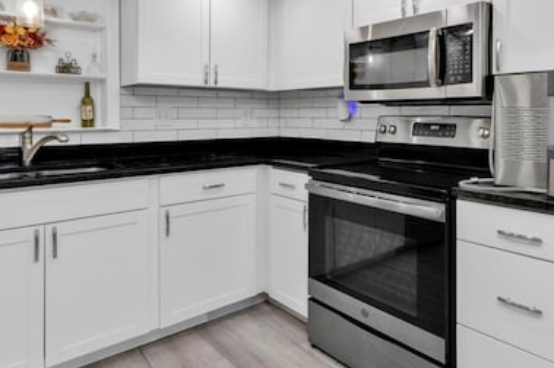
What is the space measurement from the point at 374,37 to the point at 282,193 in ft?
3.52

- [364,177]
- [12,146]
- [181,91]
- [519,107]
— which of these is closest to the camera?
[519,107]

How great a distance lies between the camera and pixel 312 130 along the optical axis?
130 inches

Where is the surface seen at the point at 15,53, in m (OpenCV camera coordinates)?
(-1.49, -0.75, 2.42)

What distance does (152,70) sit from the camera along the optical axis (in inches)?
103

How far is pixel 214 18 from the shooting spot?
2835mm

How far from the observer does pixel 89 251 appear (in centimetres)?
221

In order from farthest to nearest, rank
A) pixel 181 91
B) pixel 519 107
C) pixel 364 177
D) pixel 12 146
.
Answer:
pixel 181 91 → pixel 12 146 → pixel 364 177 → pixel 519 107

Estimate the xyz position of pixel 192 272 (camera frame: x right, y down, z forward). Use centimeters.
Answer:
(-49, 50, 260)

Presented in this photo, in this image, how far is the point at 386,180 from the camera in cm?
196

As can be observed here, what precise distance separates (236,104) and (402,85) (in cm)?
155

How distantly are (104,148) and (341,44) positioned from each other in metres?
1.64

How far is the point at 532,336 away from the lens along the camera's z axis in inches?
62.5

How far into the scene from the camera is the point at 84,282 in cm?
221

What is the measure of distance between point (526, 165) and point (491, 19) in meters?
0.69

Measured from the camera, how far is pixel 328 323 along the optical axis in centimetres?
235

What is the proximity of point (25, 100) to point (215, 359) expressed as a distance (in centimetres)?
184

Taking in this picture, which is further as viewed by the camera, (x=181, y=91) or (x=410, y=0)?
(x=181, y=91)

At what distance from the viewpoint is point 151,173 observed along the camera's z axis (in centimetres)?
234

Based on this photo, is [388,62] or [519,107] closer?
[519,107]

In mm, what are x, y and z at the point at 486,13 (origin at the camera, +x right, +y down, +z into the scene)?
(911, -744, 1818)

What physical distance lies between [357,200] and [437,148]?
66 centimetres

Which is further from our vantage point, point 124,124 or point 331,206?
point 124,124
